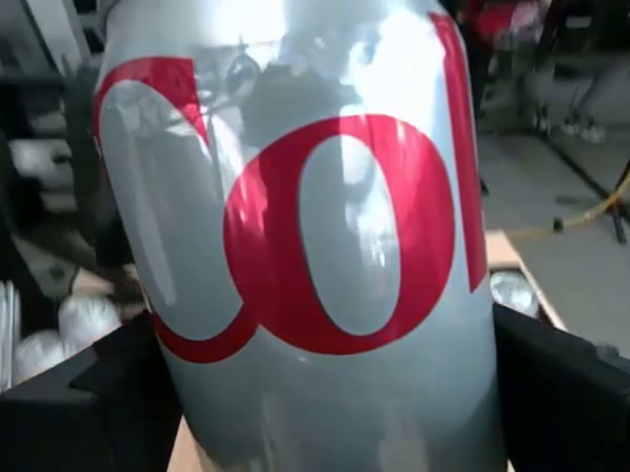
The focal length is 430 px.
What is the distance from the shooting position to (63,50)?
106.79 inches

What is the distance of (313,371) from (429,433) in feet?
0.077

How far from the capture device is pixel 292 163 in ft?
0.213

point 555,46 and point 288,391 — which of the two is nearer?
point 288,391

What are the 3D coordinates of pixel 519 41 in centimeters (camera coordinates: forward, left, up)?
(216.2, -102.4, 97.9)

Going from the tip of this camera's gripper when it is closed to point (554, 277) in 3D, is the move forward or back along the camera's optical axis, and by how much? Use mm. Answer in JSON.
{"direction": "forward", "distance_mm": 1857}

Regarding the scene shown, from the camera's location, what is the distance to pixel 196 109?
64mm

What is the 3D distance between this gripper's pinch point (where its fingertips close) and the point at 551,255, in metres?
2.284

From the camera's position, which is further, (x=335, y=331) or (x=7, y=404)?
(x=335, y=331)

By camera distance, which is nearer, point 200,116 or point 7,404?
point 7,404

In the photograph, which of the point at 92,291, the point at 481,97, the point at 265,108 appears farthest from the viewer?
the point at 481,97

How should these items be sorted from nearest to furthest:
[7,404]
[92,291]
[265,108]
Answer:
[7,404] < [265,108] < [92,291]

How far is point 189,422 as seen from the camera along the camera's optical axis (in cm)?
8.0

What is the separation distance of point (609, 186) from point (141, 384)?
301.6cm

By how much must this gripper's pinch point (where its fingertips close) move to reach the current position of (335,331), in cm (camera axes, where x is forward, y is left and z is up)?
(-4.1, 0.3, 0.3)

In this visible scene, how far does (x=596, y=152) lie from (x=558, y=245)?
1117 mm

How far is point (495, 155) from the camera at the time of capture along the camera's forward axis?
2853 millimetres

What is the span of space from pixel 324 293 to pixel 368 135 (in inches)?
1.00

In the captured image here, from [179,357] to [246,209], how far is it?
0.099 feet

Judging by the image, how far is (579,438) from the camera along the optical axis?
0.068 meters

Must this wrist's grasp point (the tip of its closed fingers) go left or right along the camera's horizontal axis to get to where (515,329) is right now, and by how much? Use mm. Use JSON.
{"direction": "right", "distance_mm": 33}

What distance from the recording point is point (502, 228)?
7.330 feet

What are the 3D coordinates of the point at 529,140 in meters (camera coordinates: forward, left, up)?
(3.008, -1.492, 0.662)

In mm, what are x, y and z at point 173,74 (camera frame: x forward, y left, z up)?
(64, 22, 25)

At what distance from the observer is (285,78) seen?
6.4cm

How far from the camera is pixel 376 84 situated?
6.6cm

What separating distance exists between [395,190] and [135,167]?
4.1 centimetres
